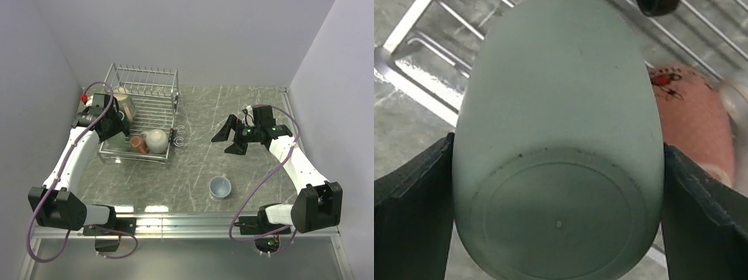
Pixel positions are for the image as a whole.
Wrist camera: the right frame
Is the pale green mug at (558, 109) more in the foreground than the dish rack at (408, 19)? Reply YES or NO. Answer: YES.
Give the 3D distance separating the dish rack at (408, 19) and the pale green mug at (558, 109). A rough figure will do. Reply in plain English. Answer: The vector from the dish rack at (408, 19) to the pale green mug at (558, 109) has a length of 16 centimetres.
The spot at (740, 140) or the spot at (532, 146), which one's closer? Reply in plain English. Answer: Comparing the spot at (532, 146) with the spot at (740, 140), the nearer to the camera is the spot at (532, 146).
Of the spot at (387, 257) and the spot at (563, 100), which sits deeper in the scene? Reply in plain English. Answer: Of the spot at (387, 257) and the spot at (563, 100), the one sitting further away is the spot at (563, 100).
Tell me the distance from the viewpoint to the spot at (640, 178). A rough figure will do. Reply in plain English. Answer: The spot at (640, 178) appears at a camera distance of 11 centimetres.
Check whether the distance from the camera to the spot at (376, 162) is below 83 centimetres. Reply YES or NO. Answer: YES.
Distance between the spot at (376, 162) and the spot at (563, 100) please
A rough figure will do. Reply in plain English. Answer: Straight-line distance, the spot at (376, 162) to the spot at (563, 100): 26 centimetres.
